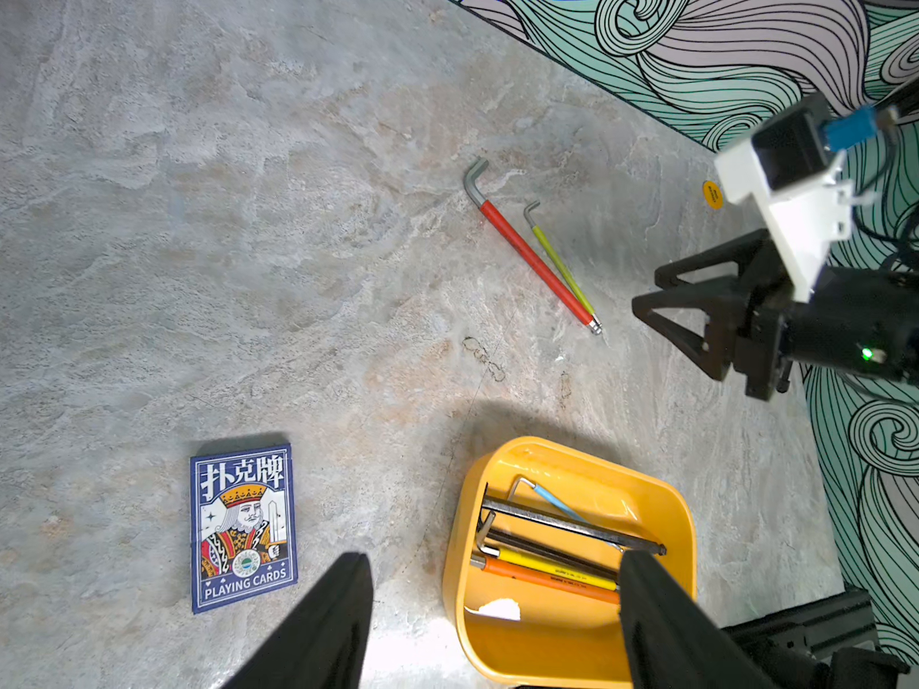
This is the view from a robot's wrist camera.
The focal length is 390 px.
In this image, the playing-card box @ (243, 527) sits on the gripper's left.
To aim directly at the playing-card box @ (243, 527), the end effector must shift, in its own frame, down.
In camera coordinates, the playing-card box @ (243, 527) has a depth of 25.9 centimeters.
